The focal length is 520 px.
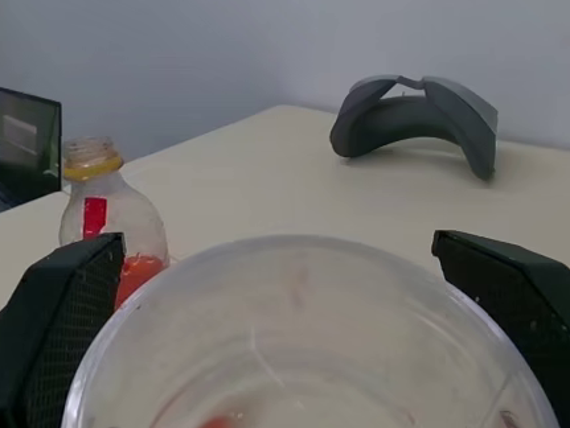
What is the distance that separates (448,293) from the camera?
0.256 ft

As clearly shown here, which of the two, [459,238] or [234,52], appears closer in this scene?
[459,238]

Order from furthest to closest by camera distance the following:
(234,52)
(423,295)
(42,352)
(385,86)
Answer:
(234,52)
(385,86)
(423,295)
(42,352)

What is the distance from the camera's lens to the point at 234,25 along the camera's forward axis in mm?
837

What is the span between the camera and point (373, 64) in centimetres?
70.1

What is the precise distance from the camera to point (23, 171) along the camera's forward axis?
855 mm

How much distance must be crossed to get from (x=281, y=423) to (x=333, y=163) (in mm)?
523

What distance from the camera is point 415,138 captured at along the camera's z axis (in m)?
0.651

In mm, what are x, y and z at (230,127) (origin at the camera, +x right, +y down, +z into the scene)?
(-81, -128, 766)

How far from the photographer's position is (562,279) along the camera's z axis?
0.259ft

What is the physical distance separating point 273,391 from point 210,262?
0.090ft

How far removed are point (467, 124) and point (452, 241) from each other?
426 mm

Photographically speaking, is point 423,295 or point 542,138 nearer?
point 423,295

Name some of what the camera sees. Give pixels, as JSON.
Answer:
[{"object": "bowl", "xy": [314, 411]}]

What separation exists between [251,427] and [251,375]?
10 millimetres

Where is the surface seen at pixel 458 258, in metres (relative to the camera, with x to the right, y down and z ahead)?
(0.032, 0.008, 0.101)

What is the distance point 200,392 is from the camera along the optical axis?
0.091m

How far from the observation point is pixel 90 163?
0.253 meters
